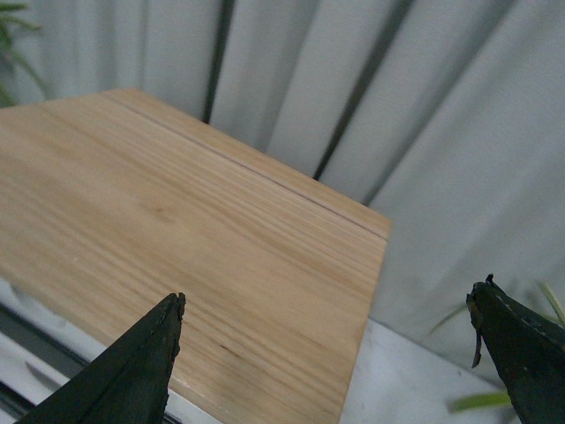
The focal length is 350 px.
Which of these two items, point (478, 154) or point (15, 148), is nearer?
point (15, 148)

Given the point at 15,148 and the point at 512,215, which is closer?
the point at 15,148

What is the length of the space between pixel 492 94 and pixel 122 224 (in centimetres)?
34.1

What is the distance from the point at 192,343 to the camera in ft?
0.624

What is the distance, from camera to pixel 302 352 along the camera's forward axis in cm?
20.9

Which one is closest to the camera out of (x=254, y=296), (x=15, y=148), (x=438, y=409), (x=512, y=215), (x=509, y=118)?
(x=254, y=296)

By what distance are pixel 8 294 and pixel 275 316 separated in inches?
6.22

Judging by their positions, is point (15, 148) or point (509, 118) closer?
point (15, 148)

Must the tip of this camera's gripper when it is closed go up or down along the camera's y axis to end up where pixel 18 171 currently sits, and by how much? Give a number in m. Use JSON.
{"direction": "up", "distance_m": 0.055}

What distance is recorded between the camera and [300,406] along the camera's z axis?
0.182 metres

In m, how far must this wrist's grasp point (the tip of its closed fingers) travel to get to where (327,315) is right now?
0.148

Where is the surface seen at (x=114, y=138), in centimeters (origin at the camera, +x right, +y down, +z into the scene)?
(-16.1, -7.5, 33.4)

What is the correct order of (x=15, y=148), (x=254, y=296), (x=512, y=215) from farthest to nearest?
(x=512, y=215) > (x=15, y=148) > (x=254, y=296)

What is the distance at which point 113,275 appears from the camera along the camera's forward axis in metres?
0.208

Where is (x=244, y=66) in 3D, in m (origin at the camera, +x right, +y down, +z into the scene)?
(-0.043, -0.171, 0.401)

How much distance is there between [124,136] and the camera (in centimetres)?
34.2

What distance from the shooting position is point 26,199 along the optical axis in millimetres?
234

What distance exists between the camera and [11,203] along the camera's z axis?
22.7cm

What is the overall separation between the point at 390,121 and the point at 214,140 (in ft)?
0.637

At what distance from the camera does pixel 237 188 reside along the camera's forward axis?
0.333 meters

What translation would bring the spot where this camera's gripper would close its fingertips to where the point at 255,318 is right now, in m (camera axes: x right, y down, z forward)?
(-0.025, 0.041, 0.117)

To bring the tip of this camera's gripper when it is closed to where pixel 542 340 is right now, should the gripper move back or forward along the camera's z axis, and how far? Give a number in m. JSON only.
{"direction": "back", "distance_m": 0.026}

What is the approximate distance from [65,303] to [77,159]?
5.91 inches

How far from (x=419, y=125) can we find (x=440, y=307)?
261 millimetres

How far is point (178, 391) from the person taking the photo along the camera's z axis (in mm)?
172

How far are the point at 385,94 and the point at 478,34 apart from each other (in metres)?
0.091

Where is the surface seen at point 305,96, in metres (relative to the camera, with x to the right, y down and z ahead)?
(0.025, -0.130, 0.382)
